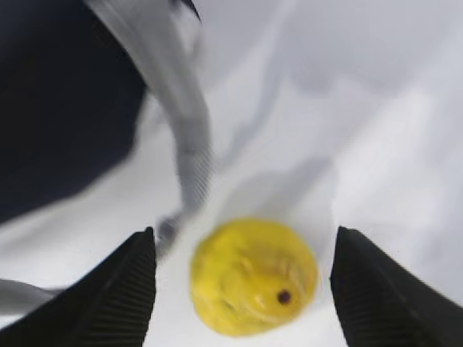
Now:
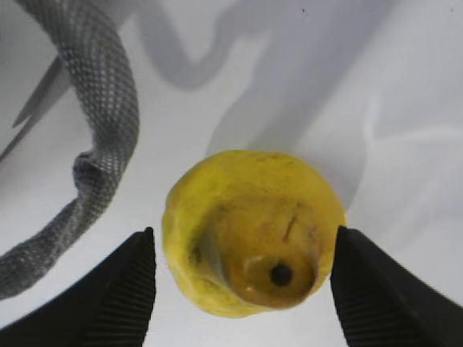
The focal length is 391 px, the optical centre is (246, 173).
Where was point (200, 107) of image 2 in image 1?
[219, 197]
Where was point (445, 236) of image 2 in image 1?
hidden
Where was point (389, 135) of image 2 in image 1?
hidden
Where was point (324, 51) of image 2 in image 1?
[309, 168]
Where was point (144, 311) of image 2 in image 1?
on the gripper
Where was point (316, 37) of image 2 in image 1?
[304, 158]
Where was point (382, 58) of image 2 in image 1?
[347, 177]
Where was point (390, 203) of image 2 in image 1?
hidden
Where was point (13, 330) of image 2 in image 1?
on the gripper
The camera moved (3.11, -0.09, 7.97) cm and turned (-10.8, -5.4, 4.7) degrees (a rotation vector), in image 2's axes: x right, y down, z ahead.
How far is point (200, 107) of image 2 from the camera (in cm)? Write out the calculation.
In image 1: (219, 197)
Lens distortion: small
Without the rotation = (219, 197) rotated by (10.8, 5.4, -4.7) degrees = (255, 124)
Parallax in x = 255 - 200 = 55 px
Pixels from centre = 255 - 246 = 9 px
Depth = (focal length × move right - pixels from centre × move ahead) / parallax = (391 × 3.11 - 9 × 7.97) / 55 = (1216.01 - 71.73) / 55 = 1144.28 / 55 = 20.8 cm
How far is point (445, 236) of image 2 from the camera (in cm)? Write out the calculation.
In image 1: hidden, so can't triangulate
Estimated depth ≈ 18.6 cm
